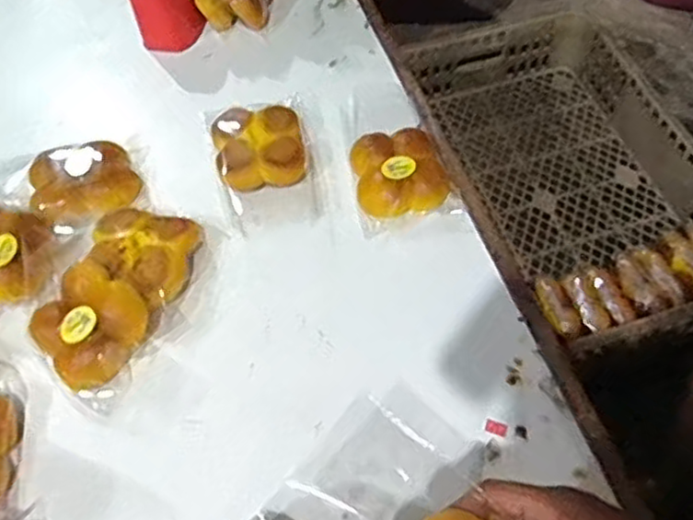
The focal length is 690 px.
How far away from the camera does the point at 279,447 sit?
2.239ft

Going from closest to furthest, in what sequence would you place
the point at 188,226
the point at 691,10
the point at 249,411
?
the point at 249,411, the point at 188,226, the point at 691,10

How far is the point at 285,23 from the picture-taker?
1000mm

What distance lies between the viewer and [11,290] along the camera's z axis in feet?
2.468

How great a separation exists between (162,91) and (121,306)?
36.3cm

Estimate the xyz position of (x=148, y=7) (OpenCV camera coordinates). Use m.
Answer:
(-0.271, -0.348, 0.945)

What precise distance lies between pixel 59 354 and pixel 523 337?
47.0 cm

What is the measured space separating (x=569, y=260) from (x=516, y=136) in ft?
0.863

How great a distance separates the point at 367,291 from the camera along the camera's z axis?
29.83 inches

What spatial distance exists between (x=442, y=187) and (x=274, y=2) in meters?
0.436

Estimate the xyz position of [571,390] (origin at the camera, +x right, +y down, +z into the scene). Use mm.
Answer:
(220, 128, 667)

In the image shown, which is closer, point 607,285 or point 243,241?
point 243,241

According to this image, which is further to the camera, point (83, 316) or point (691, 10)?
point (691, 10)

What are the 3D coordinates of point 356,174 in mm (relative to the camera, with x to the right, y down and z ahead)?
(13, -104, 823)

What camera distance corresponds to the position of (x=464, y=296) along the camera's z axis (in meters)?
0.743

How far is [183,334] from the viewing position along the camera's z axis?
74.6 centimetres

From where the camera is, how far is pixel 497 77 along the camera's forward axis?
124.9 cm

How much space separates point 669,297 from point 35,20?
39.67 inches

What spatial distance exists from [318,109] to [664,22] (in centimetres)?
90.3

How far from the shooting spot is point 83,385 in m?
0.712

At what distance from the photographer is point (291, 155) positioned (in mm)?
815

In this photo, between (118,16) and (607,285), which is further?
(118,16)

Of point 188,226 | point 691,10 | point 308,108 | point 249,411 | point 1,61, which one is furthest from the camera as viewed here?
point 691,10
